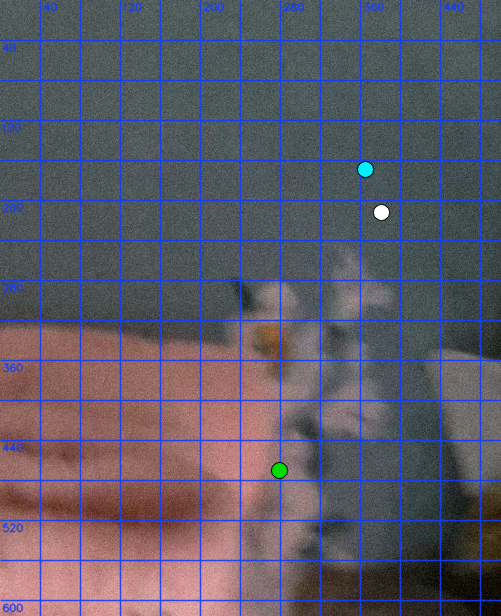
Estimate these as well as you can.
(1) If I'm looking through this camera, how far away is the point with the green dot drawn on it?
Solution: Its depth is about 27.3 cm.
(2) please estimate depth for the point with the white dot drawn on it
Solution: Depth: 27.4 cm.
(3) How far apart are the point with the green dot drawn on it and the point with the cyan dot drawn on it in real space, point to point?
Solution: That's roughly 15.7 cm.
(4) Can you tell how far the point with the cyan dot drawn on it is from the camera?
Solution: 26.7 cm or so.
